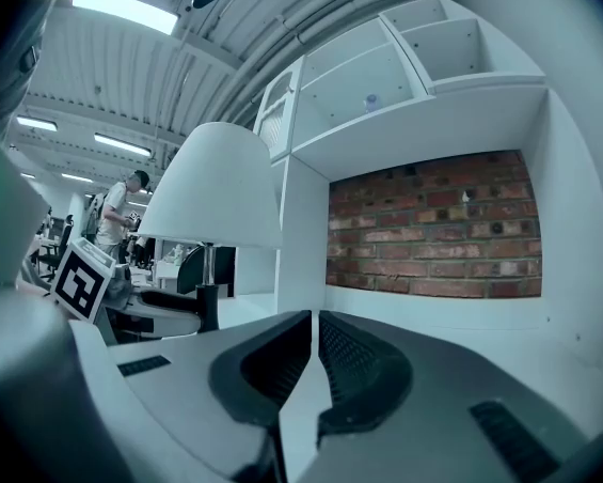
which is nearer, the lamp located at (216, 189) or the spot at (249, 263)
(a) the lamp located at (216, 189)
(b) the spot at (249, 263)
a
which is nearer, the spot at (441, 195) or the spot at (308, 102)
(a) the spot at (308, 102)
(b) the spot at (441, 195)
b
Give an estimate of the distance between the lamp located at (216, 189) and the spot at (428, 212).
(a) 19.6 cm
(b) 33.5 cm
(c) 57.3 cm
c
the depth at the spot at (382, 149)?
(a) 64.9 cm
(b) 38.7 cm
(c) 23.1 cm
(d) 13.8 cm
b
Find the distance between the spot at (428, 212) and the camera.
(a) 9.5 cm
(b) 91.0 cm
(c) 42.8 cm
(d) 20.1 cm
c
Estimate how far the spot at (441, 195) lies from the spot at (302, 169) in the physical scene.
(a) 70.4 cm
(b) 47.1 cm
b
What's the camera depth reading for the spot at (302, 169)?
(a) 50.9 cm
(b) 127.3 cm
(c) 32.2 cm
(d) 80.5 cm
a
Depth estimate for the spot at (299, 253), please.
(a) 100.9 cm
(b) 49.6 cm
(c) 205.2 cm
b
